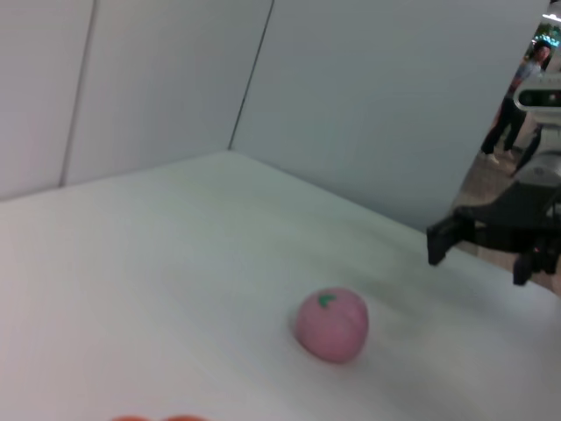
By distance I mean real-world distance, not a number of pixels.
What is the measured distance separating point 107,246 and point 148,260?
4.0 cm

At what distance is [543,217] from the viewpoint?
0.445 m

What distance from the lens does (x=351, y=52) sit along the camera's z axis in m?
0.858

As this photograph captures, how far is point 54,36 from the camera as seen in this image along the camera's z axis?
1.616ft

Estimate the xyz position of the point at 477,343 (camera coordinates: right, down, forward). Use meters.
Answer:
(0.215, 0.138, 0.571)

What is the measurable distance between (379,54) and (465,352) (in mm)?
494

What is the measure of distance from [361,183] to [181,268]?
0.469 metres

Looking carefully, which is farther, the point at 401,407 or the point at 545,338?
the point at 545,338

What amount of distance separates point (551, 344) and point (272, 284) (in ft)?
1.146

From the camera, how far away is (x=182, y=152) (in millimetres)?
802

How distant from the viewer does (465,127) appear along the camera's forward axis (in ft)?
2.739

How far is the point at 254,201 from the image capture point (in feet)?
2.456

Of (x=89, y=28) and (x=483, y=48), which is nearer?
(x=89, y=28)

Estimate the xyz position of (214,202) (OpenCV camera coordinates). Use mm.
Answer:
(-79, -14, 695)

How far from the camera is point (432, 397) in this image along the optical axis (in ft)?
1.477

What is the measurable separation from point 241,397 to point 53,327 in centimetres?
14.0

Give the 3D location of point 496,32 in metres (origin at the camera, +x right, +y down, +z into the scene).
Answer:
(0.325, -0.265, 0.790)

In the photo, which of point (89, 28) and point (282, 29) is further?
point (282, 29)

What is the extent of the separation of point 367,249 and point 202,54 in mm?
350

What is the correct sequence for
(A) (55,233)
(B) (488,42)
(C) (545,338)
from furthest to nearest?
(B) (488,42), (C) (545,338), (A) (55,233)

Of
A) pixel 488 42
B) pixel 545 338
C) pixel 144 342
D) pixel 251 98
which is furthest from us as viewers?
pixel 251 98

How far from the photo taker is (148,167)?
730mm

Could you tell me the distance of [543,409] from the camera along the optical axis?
49.2cm
